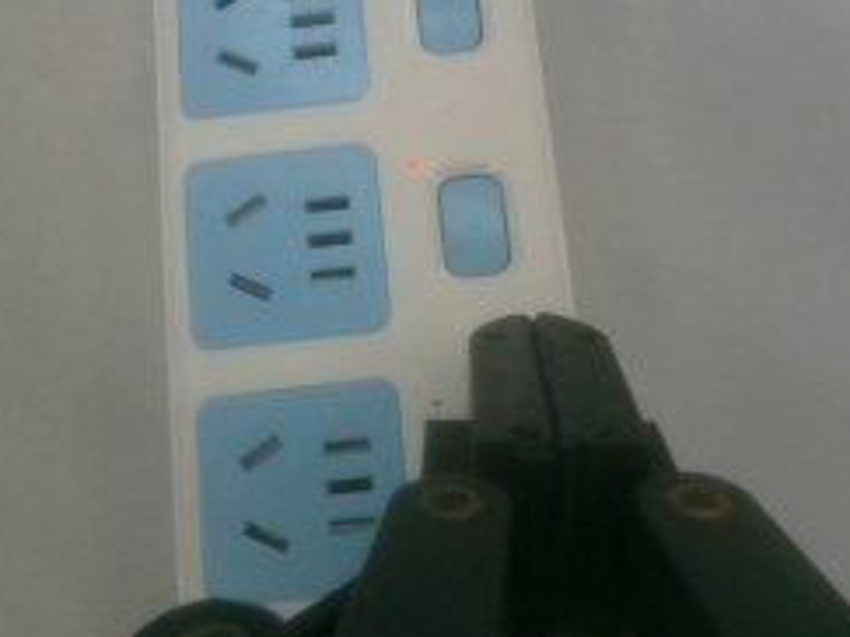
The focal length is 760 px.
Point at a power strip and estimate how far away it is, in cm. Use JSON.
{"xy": [365, 218], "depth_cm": 13.2}
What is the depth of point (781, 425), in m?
0.15
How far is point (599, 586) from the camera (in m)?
0.08
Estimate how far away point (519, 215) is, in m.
0.13
